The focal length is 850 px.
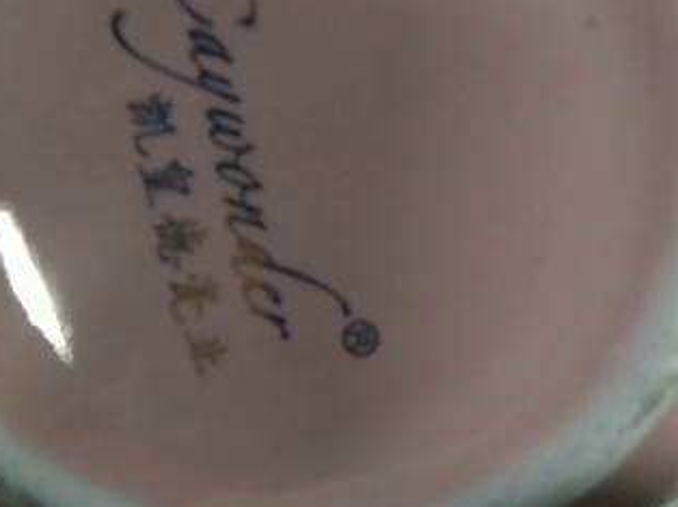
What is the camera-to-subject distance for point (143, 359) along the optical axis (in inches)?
2.28

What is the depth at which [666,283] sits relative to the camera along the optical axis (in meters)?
0.053

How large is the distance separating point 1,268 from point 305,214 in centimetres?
2.1

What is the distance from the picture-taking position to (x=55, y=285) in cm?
5.8

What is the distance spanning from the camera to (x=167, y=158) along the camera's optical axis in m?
0.056

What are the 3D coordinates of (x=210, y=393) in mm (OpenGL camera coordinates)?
(-9, -10, -58)

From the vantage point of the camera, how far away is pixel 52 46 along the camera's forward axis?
2.18 inches

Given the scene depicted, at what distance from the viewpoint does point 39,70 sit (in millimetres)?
56

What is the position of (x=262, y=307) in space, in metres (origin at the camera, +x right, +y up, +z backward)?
(-0.005, -0.004, -0.057)

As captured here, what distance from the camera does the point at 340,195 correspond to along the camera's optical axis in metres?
0.055

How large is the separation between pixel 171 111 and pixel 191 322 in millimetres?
14

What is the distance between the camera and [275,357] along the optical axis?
57mm

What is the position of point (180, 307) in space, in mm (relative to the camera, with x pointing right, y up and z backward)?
(-11, -4, -57)

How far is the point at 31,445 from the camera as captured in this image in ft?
0.187

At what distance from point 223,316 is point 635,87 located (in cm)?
3.0

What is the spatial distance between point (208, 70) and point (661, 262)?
3.1cm
